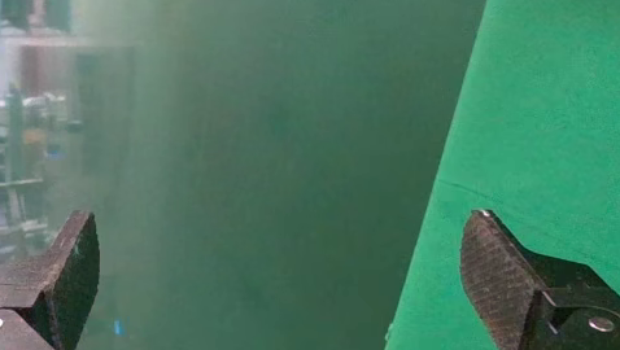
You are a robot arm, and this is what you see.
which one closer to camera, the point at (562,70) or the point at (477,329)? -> the point at (562,70)
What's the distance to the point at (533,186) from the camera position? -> roughly 34.6 cm
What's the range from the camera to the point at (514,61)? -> roughly 34.5 cm
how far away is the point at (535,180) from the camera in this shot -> roughly 34.6 cm
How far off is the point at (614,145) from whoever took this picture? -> roughly 31.2 cm
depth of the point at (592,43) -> roughly 31.3 cm
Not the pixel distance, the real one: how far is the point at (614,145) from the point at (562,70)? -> roughly 4.8 cm
